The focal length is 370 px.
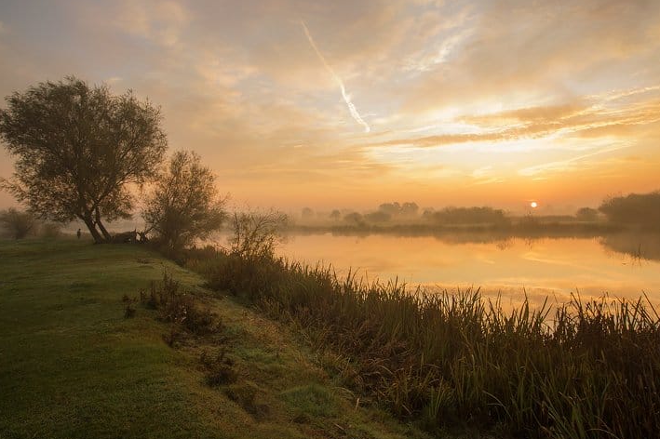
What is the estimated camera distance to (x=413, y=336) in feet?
28.1

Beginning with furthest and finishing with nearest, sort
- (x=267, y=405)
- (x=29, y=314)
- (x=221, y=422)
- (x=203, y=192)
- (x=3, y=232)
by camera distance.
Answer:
(x=3, y=232), (x=203, y=192), (x=29, y=314), (x=267, y=405), (x=221, y=422)

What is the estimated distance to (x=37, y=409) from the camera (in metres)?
4.52

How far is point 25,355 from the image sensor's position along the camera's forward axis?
236 inches

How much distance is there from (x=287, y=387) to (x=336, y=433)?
148cm

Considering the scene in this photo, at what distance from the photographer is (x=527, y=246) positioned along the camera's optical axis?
116ft

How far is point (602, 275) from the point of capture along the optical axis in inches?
701

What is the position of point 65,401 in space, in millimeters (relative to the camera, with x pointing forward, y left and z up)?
(4663, 3260, -2253)

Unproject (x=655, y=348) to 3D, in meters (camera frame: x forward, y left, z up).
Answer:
(5.81, -5.21, -2.06)

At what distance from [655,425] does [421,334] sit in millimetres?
4756

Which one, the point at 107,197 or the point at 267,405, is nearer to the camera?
the point at 267,405

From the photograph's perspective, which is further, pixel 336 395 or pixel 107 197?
pixel 107 197

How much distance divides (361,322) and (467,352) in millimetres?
3232

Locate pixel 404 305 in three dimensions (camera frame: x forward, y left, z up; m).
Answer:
(10.03, -2.02, -2.34)

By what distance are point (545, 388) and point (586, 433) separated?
88 centimetres

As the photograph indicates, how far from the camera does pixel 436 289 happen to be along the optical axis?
1568cm

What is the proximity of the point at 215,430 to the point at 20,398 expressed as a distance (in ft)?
8.66

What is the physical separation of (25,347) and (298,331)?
5.47 metres

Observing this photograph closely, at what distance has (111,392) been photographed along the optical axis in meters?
4.90

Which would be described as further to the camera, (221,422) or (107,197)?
(107,197)

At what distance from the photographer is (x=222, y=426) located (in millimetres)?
4413

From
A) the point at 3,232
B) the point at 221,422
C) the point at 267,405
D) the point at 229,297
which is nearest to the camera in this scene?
the point at 221,422

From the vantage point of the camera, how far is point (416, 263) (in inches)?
999
